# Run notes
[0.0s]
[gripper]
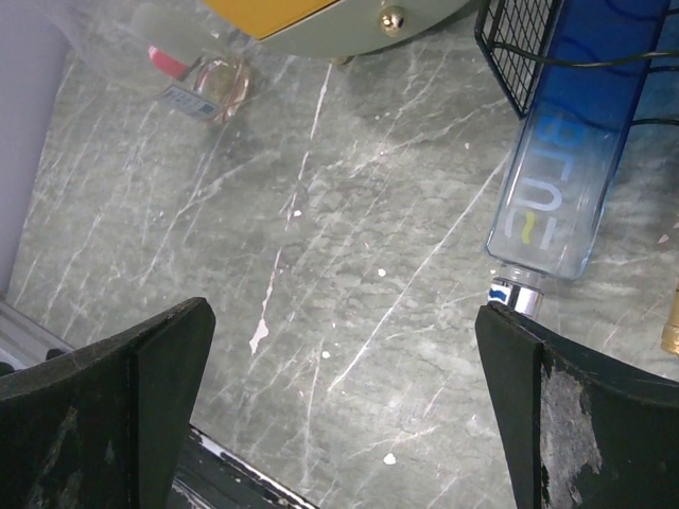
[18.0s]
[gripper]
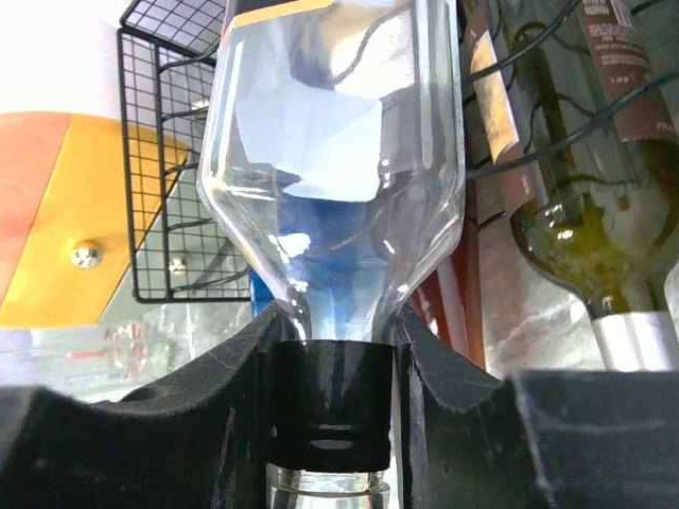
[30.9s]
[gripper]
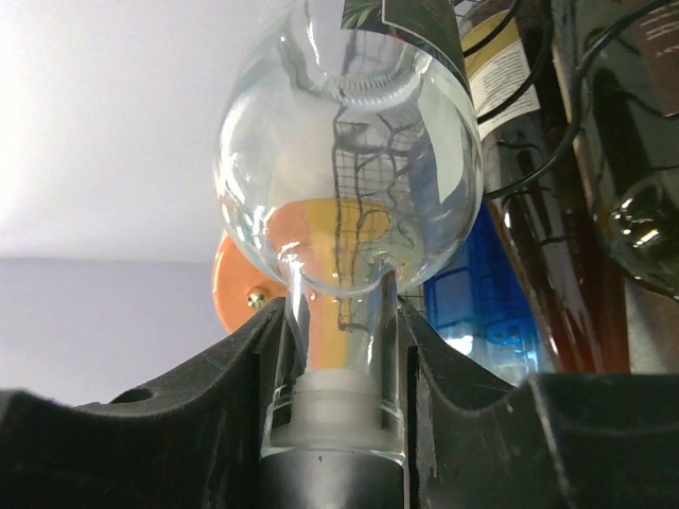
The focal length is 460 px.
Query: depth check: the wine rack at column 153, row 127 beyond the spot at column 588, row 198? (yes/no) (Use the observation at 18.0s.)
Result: yes
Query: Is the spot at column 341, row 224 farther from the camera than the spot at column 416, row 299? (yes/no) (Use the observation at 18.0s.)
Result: no
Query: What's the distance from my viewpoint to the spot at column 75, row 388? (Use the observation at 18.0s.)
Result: It's 20.0 in away.
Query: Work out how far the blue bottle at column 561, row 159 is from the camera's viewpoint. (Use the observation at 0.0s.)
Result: Around 10.8 in.
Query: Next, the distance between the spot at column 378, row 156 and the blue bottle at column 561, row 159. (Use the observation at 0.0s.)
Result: Straight line: 7.2 in.
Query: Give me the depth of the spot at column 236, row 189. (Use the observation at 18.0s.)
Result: Roughly 4.3 in from the viewpoint.
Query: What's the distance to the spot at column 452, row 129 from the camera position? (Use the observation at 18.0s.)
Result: About 4.5 in from the camera.
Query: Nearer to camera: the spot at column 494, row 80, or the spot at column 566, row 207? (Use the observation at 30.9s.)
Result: The spot at column 566, row 207 is closer to the camera.
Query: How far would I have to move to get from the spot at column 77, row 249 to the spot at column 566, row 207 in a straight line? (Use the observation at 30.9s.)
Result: The distance is about 43.5 in.
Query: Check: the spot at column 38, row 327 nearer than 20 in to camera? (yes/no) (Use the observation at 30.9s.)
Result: no
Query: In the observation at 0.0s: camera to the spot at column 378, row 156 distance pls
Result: I'd estimate 16.7 in.
